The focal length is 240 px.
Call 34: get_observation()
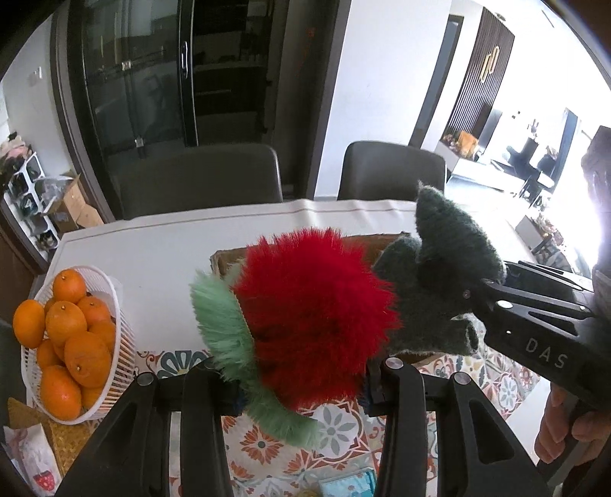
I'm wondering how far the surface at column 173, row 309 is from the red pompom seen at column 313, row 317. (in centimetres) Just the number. 33.7
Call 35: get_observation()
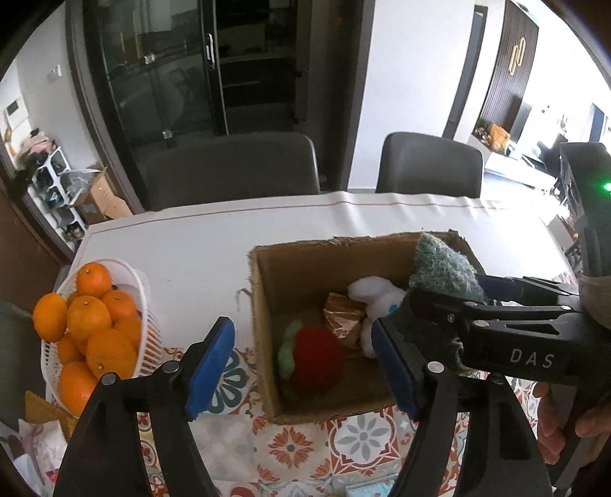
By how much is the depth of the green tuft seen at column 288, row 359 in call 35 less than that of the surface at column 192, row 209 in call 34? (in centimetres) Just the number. 24.8
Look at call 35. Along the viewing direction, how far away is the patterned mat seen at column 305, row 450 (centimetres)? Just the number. 22.2
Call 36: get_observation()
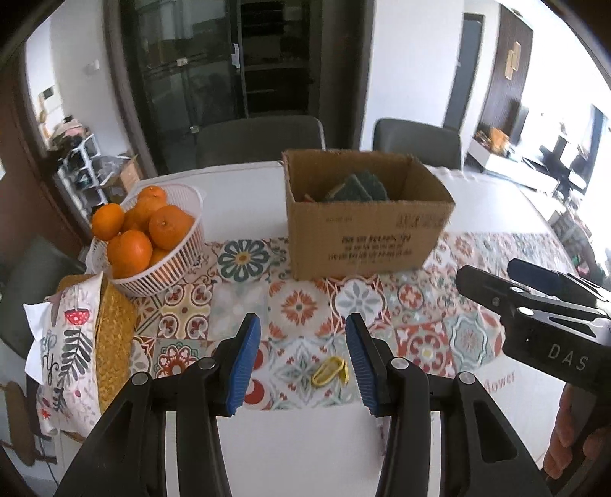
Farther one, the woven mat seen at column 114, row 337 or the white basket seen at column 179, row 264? white basket
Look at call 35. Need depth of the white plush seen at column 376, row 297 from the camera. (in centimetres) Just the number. 25.9
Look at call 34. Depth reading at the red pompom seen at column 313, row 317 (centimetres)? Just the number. 7.2
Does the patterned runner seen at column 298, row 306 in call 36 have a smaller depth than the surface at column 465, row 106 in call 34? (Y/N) Y
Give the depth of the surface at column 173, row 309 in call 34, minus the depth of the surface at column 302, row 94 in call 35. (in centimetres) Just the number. -83.8
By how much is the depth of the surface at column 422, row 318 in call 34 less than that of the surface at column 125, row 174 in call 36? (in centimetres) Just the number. 107.0
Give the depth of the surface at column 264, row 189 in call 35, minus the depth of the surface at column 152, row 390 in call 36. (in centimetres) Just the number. 40.6
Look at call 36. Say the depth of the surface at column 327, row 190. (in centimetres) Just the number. 41.0
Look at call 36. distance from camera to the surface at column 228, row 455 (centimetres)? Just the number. 21.4
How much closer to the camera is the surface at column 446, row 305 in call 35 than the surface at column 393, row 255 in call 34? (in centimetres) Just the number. 3.2
